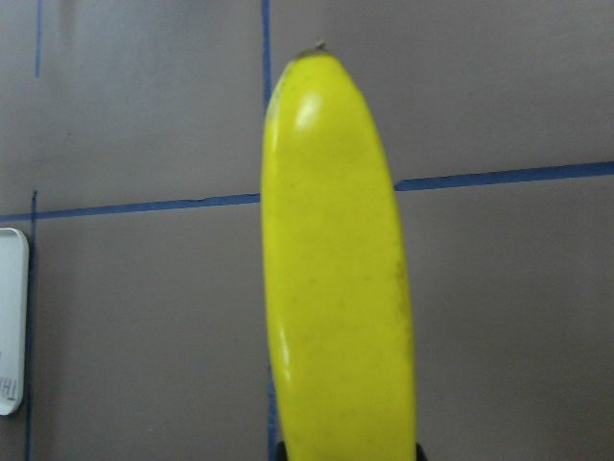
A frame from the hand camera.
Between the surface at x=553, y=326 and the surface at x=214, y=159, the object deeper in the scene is the surface at x=214, y=159.
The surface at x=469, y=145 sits 38.1 cm from the camera.
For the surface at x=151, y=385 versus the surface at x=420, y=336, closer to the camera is the surface at x=420, y=336.
